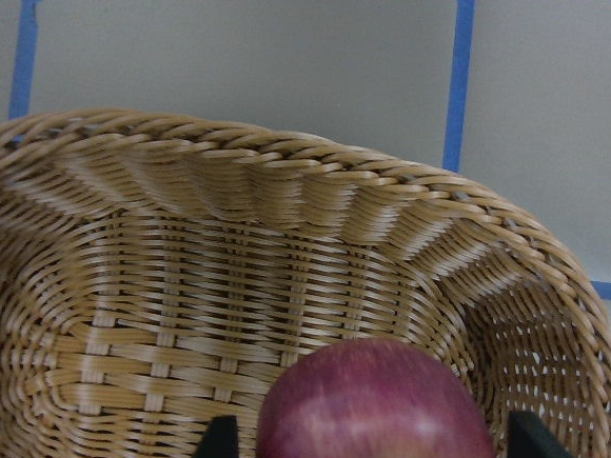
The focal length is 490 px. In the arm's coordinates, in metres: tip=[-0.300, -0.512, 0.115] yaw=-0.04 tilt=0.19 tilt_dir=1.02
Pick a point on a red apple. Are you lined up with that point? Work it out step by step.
Red apple: at (374, 422)
Going straight down, the gripper lands at: (370, 428)
Error right in the image ≈ -0.002 m
Error up in the image ≈ 0.009 m
Image right, in the arm's axes = (cos(yaw), sin(yaw)) = (cos(-0.04), sin(-0.04)) = (0.999, -0.040)
Image up, in the arm's axes = (-sin(yaw), cos(yaw)) = (0.040, 0.999)
Move = error right · image right + error up · image up = -0.002 · (0.999, -0.040) + 0.009 · (0.040, 0.999) = (-0.002, 0.009) m
Goal = tip + move = (-0.300, -0.512) + (-0.002, 0.009) = (-0.302, -0.503) m
Length of the move = √((-0.002)² + 0.009²) = 0.009 m
Lined up (within 0.02 m)? 0.009 < 0.02, so yes
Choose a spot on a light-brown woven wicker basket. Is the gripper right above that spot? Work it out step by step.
Light-brown woven wicker basket: at (310, 200)
Going straight down, the gripper lands at: (370, 428)
Error right in the image ≈ -0.015 m
Error up in the image ≈ 0.085 m
Image right, in the arm's axes = (cos(yaw), sin(yaw)) = (cos(-0.04), sin(-0.04)) = (0.999, -0.040)
Image up, in the arm's axes = (-sin(yaw), cos(yaw)) = (0.040, 0.999)
Move = error right · image right + error up · image up = -0.015 · (0.999, -0.040) + 0.085 · (0.040, 0.999) = (-0.012, 0.086) m
Goal = tip + move = (-0.300, -0.512) + (-0.012, 0.086) = (-0.312, -0.426) m
Length of the move = √((-0.012)² + 0.086²) = 0.087 m
Lined up (within 0.02 m)? 0.087 ≥ 0.02, so no
